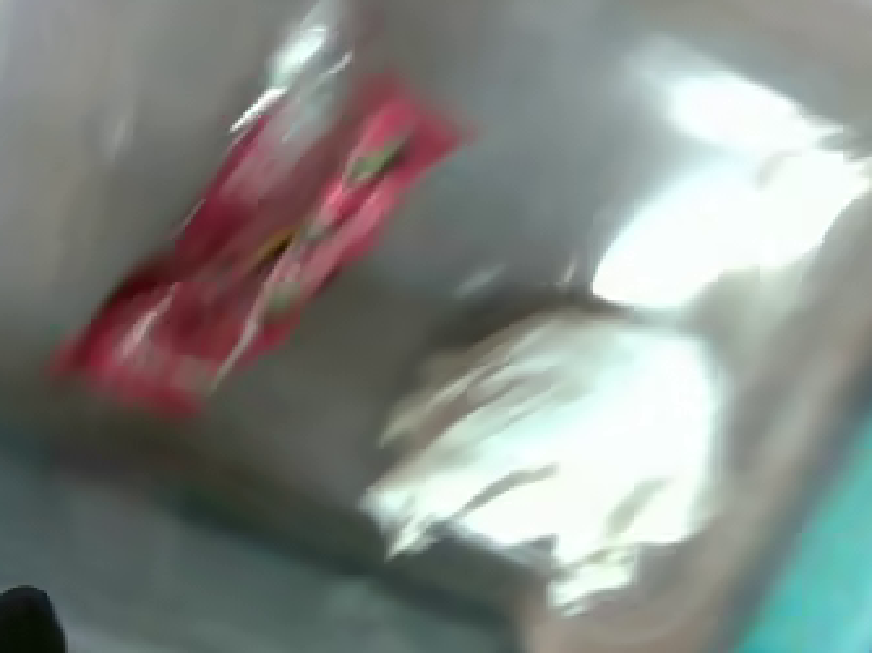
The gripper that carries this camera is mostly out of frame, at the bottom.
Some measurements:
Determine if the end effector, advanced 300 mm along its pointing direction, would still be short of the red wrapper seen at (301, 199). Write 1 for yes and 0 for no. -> 0
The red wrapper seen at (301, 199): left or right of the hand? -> left
